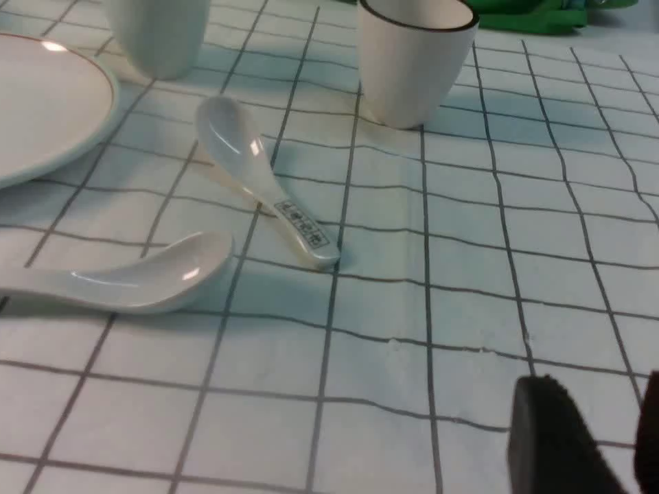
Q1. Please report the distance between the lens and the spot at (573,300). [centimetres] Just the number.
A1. 32

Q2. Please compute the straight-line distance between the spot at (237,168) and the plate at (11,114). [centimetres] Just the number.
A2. 14

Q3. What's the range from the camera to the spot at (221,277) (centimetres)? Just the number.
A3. 30

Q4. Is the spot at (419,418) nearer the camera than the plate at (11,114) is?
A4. Yes

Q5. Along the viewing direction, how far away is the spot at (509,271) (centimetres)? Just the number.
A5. 33

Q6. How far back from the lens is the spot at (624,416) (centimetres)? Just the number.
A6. 27

